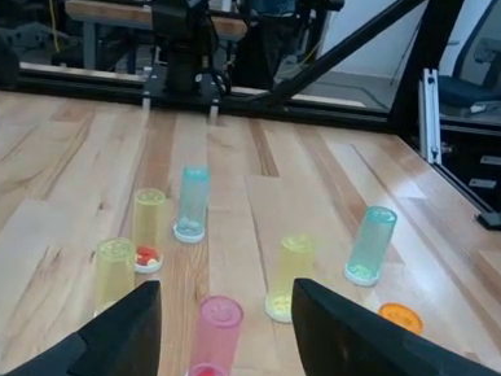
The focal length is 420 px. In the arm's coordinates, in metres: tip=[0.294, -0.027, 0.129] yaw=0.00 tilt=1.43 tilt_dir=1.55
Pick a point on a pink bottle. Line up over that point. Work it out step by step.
Pink bottle: at (218, 326)
Where the gripper would land: below the image
Offset right in the image ≈ 0.010 m
Offset up in the image ≈ 0.067 m
Image right, in the arm's axes = (cos(yaw), sin(yaw)) = (cos(0.00), sin(0.00)) = (1.000, 0.000)
Image up, in the arm's axes = (-sin(yaw), cos(yaw)) = (0.000, 1.000)
Move = offset right × image right + offset up × image up = 0.010 × (1.000, 0.000) + 0.067 × (0.000, 1.000) = (0.010, 0.067) m
Goal = tip + move = (0.294, -0.027) + (0.010, 0.067) = (0.304, 0.040) m
Distance to move = √(0.010² + 0.067²) = 0.068 m
Lined up before the move (within 0.02 m)? 0.068 ≥ 0.02, so no
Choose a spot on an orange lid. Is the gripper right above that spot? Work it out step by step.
Orange lid: at (401, 313)
Where the gripper would land: below the image
Offset right in the image ≈ 0.109 m
Offset up in the image ≈ 0.086 m
Image right, in the arm's axes = (cos(yaw), sin(yaw)) = (cos(0.00), sin(0.00)) = (1.000, 0.000)
Image up, in the arm's axes = (-sin(yaw), cos(yaw)) = (0.000, 1.000)
Move = offset right × image right + offset up × image up = 0.109 × (1.000, 0.000) + 0.086 × (0.000, 1.000) = (0.109, 0.086) m
Goal = tip + move = (0.294, -0.027) + (0.109, 0.086) = (0.403, 0.059) m
Distance to move = √(0.109² + 0.086²) = 0.139 m
Lined up (within 0.02 m)? 0.139 ≥ 0.02, so no
